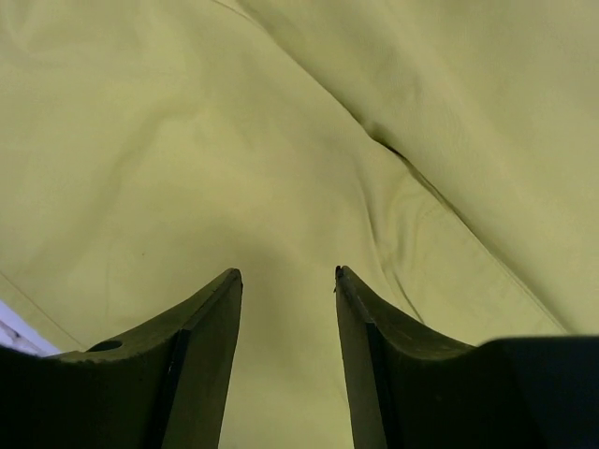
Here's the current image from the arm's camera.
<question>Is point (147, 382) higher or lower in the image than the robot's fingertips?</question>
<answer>Lower.</answer>
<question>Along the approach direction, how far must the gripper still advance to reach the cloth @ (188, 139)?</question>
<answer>109 millimetres.</answer>
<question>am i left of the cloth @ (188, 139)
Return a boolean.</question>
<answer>False</answer>
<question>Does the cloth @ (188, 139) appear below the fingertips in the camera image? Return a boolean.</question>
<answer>False.</answer>
